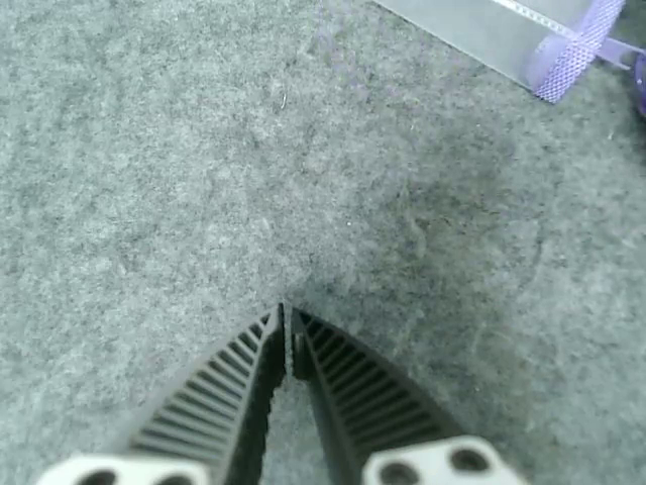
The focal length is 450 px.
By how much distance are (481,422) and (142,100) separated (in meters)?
0.167

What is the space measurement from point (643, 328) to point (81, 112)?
0.708ft

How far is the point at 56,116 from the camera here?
0.575ft

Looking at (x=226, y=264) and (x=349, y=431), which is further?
(x=226, y=264)

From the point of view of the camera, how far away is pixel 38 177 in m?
0.169

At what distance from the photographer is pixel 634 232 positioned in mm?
161

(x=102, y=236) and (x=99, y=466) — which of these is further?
(x=102, y=236)

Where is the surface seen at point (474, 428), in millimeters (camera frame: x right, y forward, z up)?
(48, 145, -58)

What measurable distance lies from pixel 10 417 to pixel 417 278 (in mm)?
141

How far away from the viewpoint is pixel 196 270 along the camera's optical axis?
15.9cm

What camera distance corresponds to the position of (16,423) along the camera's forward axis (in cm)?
14.6

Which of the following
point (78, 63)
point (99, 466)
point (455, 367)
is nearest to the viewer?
point (99, 466)

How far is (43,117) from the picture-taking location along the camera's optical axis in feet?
0.575

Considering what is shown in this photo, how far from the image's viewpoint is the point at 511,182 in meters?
0.167

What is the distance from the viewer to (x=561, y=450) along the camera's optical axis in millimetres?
143

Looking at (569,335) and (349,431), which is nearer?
(349,431)

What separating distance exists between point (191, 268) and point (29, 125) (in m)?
0.086

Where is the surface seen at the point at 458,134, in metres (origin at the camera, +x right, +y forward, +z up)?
(0.052, 0.172, 0.041)

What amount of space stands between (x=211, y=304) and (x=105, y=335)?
3.6 centimetres

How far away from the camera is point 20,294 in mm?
157

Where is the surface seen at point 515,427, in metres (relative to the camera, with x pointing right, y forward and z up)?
(0.061, 0.145, -0.058)

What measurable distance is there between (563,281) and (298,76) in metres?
0.123

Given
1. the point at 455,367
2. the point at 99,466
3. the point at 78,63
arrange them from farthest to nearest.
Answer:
the point at 78,63 > the point at 455,367 > the point at 99,466
